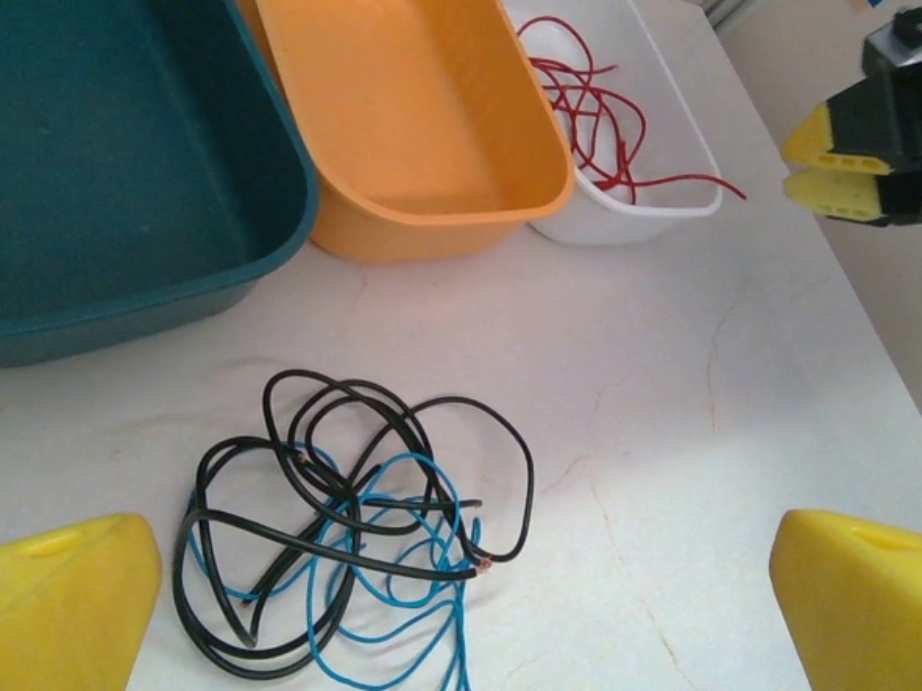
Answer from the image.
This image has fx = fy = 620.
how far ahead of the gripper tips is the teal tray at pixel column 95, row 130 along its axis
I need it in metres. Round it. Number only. 0.23
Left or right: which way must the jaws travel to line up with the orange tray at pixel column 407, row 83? left
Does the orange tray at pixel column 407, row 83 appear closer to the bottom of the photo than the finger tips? no
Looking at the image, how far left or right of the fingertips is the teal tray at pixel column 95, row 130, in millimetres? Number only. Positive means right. -172
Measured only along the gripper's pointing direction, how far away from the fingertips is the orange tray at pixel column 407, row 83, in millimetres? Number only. 366
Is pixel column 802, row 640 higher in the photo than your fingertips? no
